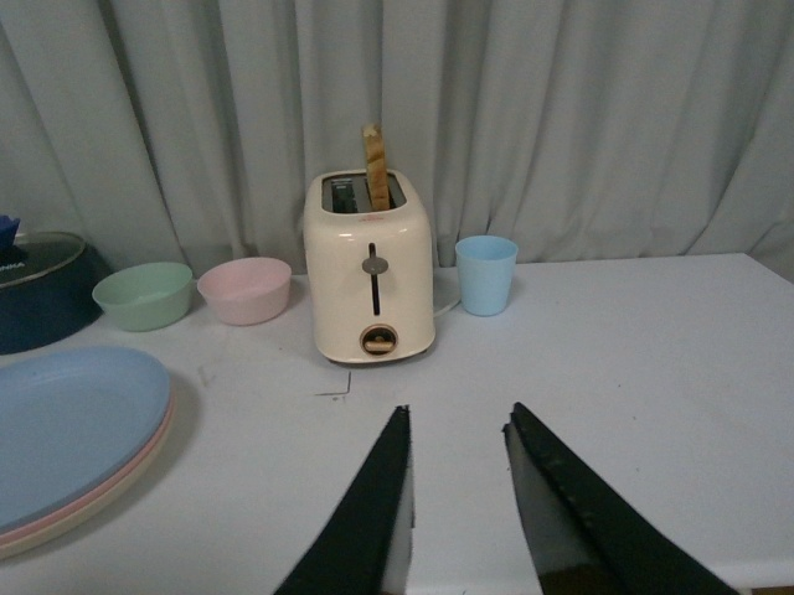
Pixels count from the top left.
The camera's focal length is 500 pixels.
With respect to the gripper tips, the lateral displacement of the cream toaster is 37 mm left.
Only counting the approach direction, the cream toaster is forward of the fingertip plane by 354 mm.
